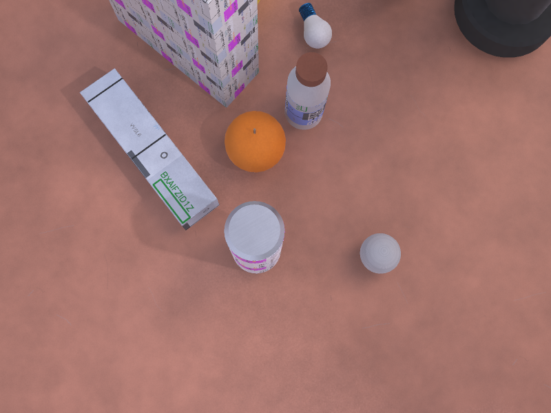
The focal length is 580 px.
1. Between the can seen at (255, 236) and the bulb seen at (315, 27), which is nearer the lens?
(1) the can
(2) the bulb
(1)
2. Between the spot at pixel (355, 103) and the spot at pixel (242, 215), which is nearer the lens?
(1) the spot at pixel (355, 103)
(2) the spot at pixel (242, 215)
(2)
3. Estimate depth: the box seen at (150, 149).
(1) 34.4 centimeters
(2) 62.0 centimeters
(2)
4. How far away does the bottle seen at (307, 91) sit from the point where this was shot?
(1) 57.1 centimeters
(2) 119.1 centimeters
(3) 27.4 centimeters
(1)
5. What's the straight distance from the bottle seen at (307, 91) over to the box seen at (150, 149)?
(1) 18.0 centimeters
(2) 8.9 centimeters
(1)
